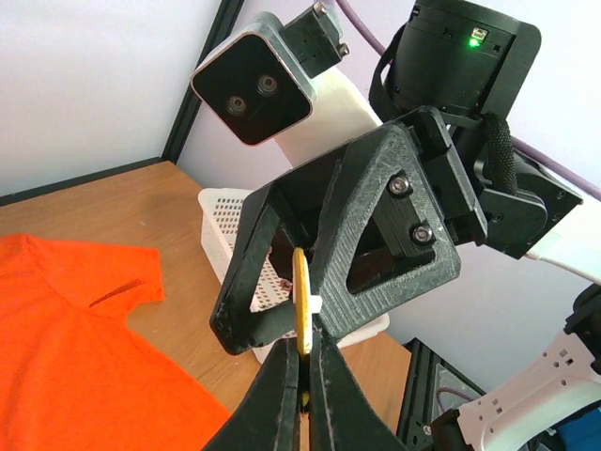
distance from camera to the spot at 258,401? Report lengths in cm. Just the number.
6.3
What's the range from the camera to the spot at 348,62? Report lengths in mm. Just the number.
698
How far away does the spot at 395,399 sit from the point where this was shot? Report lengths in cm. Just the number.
66.3
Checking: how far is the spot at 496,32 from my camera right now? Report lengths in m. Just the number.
0.182
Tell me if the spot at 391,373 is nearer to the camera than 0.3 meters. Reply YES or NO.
NO.
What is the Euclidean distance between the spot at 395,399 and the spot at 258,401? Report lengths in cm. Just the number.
69.0
